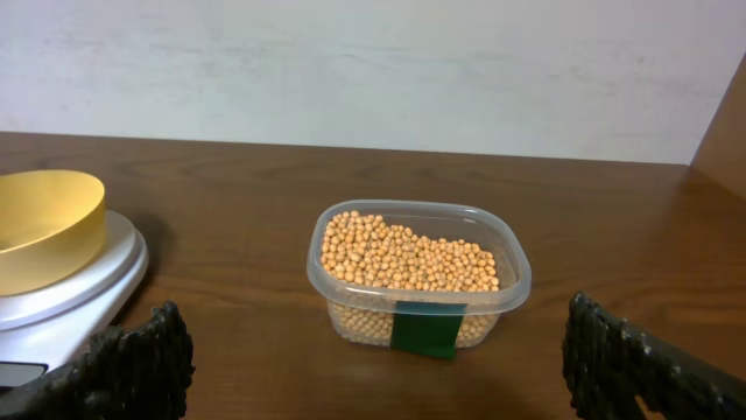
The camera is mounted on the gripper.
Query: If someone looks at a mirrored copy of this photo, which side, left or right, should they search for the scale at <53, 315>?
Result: right
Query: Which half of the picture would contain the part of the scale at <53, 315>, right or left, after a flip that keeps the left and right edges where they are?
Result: left
